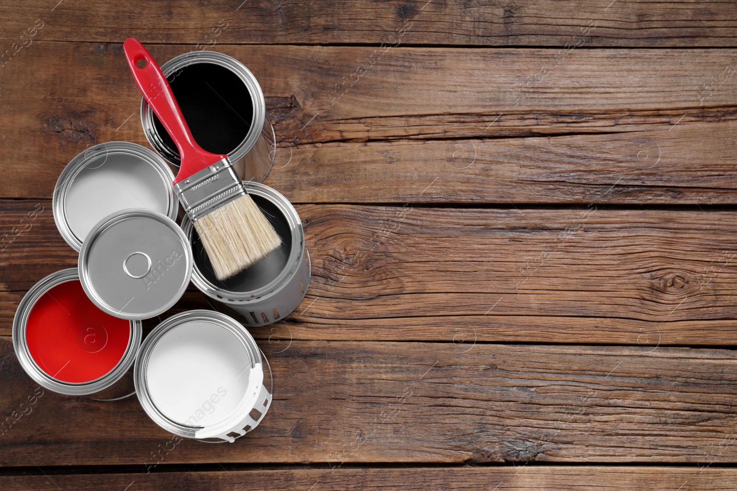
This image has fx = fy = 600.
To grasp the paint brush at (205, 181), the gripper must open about 5.1 cm.
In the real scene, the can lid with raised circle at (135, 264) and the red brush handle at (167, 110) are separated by 13.3 cm, point to point.
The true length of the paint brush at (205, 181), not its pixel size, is 21.5 cm.
